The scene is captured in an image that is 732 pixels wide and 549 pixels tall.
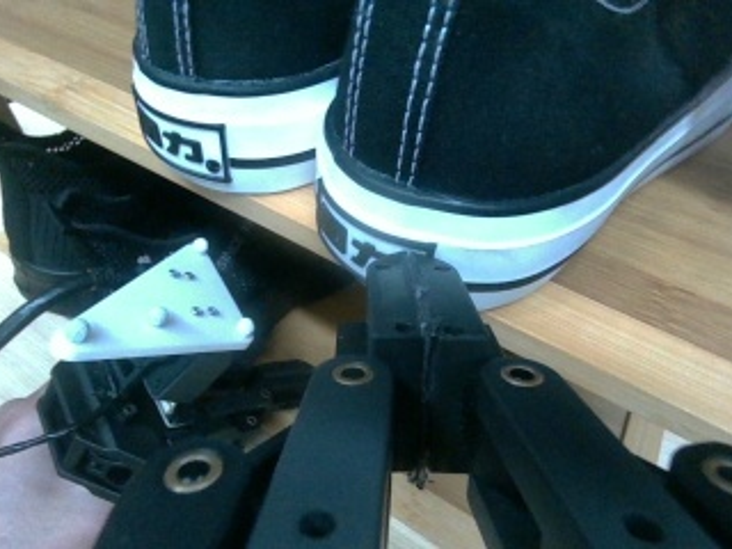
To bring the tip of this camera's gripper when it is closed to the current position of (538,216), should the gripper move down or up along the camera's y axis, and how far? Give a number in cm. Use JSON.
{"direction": "up", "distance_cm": 2.0}

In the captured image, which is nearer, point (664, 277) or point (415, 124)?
point (415, 124)

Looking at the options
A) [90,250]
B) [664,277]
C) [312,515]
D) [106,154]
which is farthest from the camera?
[106,154]

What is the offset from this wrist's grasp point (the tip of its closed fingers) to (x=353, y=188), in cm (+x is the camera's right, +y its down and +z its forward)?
(-1.0, -2.7, 0.8)

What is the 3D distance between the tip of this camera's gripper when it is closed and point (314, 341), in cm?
22.5

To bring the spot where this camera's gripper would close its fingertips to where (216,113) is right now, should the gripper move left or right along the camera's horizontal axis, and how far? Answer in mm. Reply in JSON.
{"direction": "left", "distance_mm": 45}

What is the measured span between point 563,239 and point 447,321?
0.173ft

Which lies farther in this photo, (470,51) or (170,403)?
(170,403)

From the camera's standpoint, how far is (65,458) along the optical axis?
182 millimetres

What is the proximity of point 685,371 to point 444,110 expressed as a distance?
8.1 centimetres

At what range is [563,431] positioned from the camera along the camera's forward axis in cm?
6.2

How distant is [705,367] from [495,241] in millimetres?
57

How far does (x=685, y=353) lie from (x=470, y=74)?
0.271ft

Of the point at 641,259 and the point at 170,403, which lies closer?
the point at 641,259

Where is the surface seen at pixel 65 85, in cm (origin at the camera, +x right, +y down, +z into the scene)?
(-10.9, -6.8, 17.7)

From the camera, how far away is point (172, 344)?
16.2 centimetres

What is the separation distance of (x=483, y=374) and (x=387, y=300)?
22 millimetres

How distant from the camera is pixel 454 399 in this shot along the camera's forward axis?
8.1 cm

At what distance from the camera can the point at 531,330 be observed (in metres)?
0.121

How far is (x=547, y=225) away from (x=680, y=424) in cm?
5.3

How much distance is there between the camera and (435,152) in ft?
0.361

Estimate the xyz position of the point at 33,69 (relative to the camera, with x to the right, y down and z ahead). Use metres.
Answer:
(-0.125, -0.077, 0.184)

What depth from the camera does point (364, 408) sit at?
0.217 feet

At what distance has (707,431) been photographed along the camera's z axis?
0.357 ft

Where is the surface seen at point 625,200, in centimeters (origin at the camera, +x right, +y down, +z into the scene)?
(8.5, -2.4, 16.3)

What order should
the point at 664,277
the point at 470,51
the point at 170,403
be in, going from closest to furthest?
the point at 470,51
the point at 664,277
the point at 170,403

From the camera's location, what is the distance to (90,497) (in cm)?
20.5
